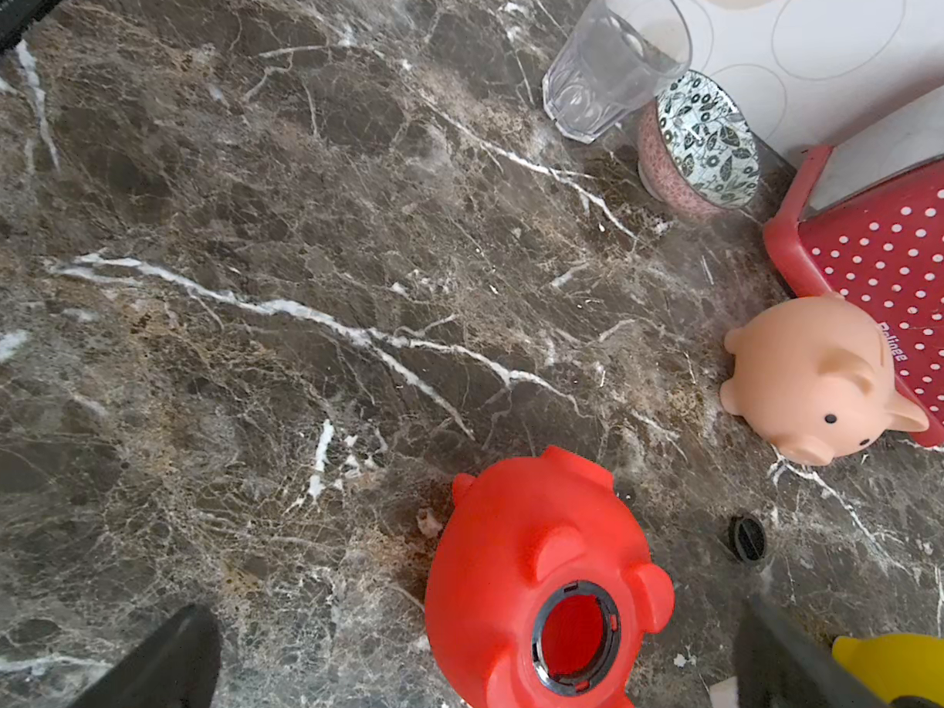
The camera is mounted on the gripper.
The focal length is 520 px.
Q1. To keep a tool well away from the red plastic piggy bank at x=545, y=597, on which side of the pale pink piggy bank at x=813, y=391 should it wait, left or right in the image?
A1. right

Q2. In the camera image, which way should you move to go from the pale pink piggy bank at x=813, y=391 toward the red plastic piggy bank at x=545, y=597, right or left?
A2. left

